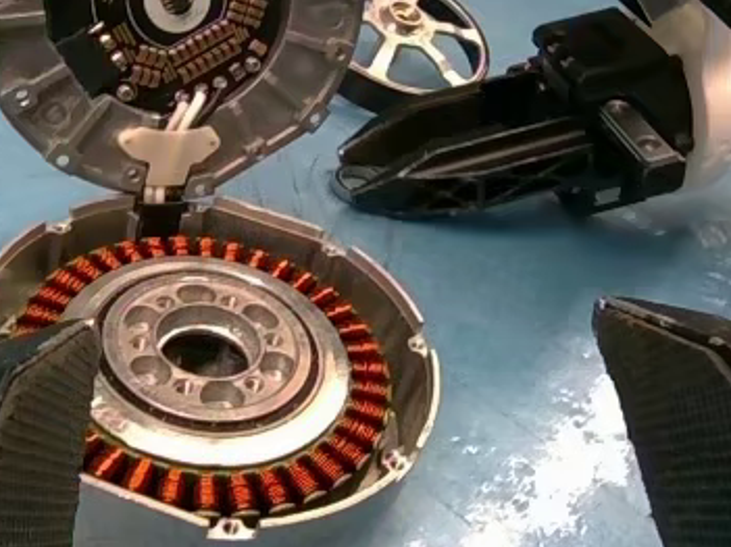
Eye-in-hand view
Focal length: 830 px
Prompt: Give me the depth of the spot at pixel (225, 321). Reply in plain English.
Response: The camera is 16.4 cm from the spot at pixel (225, 321).

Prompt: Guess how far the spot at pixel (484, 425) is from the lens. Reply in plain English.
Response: That's 20.0 cm.

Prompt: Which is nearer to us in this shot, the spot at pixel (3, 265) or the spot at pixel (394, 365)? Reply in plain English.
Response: The spot at pixel (3, 265), by the look of it.

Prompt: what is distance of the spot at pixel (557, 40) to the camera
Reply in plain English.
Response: The camera is 26.0 cm from the spot at pixel (557, 40).

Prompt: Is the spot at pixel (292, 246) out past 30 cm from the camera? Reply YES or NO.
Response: NO

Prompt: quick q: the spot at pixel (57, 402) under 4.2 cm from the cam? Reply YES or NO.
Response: NO

